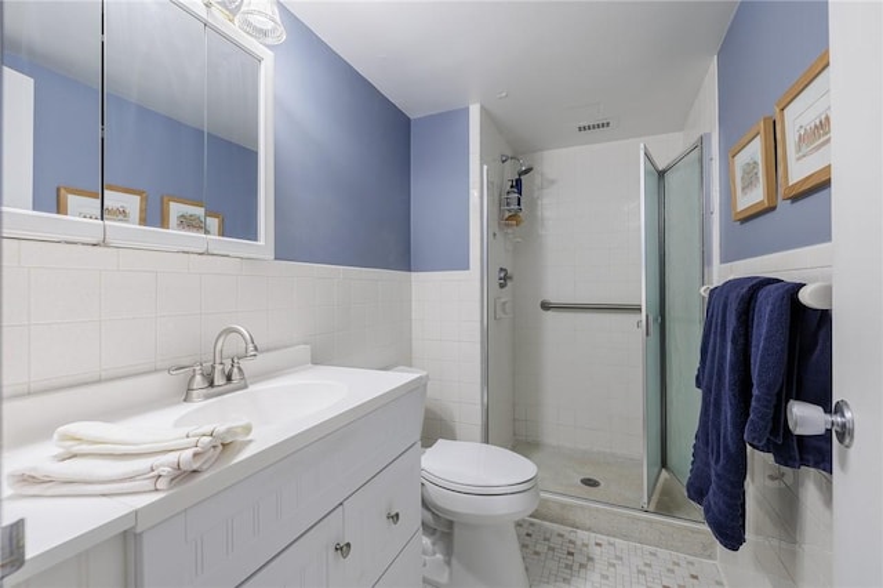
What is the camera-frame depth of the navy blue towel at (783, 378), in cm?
83.6
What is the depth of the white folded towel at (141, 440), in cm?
66.0
